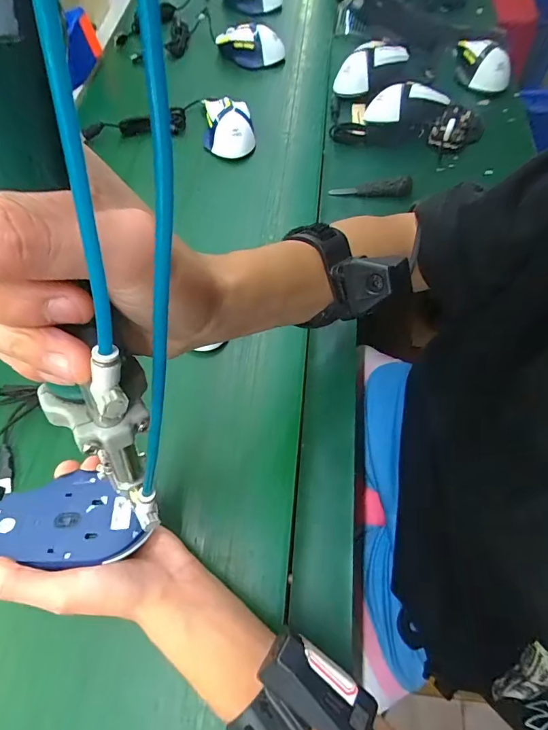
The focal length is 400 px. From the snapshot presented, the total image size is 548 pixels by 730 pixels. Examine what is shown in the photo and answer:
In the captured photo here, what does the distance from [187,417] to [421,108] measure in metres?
0.516

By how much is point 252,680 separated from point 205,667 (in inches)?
1.25

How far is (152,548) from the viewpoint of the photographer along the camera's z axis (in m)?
0.297

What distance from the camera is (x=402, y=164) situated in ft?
1.979

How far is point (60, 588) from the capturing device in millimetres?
255

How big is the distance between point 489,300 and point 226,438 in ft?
0.879

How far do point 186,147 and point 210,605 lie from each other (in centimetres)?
61.6

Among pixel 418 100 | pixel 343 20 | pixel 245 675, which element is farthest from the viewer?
pixel 343 20

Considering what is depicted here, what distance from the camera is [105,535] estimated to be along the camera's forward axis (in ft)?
0.926

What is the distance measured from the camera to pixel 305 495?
365mm

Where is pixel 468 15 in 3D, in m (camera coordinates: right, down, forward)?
(0.372, -0.669, 0.760)

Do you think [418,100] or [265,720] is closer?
[265,720]

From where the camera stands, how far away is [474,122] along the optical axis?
1.929 ft

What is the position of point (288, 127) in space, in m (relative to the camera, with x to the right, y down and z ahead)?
(0.022, -0.362, 0.605)

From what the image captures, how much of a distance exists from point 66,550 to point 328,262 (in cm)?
26.4

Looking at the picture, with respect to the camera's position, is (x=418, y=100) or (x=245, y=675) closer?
(x=245, y=675)

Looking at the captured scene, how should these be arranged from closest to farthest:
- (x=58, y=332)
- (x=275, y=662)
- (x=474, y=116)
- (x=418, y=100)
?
(x=58, y=332)
(x=275, y=662)
(x=418, y=100)
(x=474, y=116)

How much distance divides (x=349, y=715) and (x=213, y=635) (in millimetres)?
96

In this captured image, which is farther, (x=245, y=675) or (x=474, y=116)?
(x=474, y=116)

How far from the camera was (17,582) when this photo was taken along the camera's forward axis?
9.89 inches

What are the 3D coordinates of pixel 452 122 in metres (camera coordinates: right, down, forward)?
(0.248, -0.338, 0.552)

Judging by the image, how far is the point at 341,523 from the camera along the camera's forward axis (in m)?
0.359

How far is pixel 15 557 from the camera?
0.869 ft
